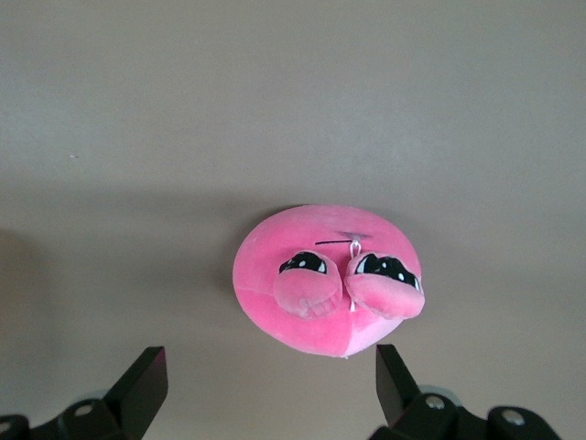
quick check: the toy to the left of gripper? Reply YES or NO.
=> NO
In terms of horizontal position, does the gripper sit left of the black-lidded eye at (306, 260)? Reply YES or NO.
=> YES
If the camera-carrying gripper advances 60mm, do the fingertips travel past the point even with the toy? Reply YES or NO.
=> NO
